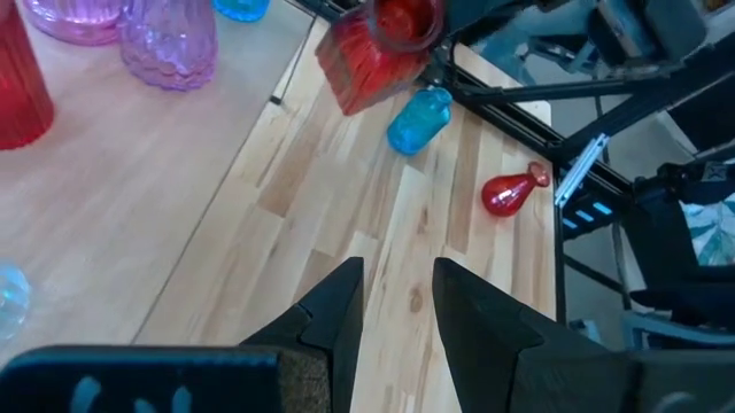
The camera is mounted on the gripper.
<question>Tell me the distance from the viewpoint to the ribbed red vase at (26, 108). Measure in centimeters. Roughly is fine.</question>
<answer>22 cm.</answer>
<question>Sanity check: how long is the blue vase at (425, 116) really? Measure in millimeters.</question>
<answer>Roughly 115 mm at its longest.</answer>
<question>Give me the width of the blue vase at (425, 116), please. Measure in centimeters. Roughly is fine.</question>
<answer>Around 6 cm, I'd say.</answer>
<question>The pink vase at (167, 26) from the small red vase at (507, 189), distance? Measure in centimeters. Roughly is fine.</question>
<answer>Around 50 cm.</answer>
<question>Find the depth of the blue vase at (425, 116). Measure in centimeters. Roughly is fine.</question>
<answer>Around 52 cm.</answer>
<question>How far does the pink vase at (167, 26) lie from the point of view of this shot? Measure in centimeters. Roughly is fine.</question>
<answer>25 cm or so.</answer>
